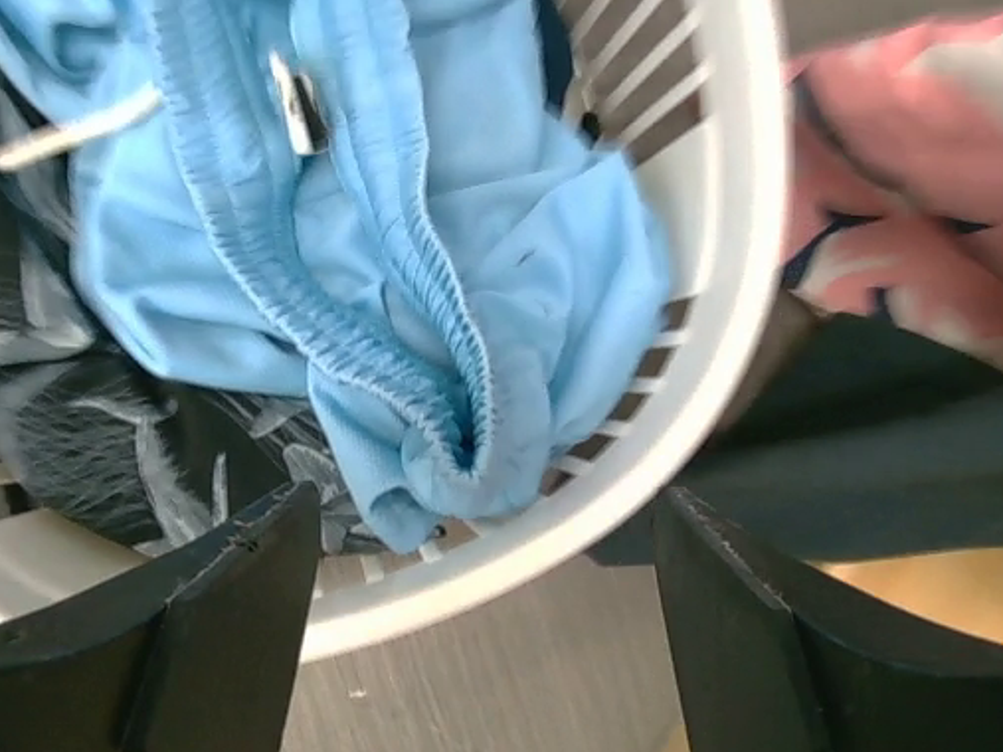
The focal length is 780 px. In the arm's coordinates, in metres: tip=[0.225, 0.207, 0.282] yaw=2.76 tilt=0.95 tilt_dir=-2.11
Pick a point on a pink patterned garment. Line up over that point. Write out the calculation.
Pink patterned garment: at (958, 214)
Where the gripper would land: (408, 478)
Error right in the image ≈ 0.228 m
Error up in the image ≈ 0.111 m
Image right, in the arm's axes = (cos(yaw), sin(yaw)) = (cos(2.76), sin(2.76)) = (-0.928, 0.372)
Image up, in the arm's axes = (-sin(yaw), cos(yaw)) = (-0.372, -0.928)
Move = error right * image right + error up * image up = 0.228 * (-0.928, 0.372) + 0.111 * (-0.372, -0.928) = (-0.253, -0.018) m
Target = tip + move = (0.225, 0.207) + (-0.253, -0.018) = (-0.028, 0.189) m
Distance to move = sqrt((-0.253)^2 + (-0.018)^2) = 0.254 m
Lined up already (within 0.02 m)? 0.254 >= 0.02, so no
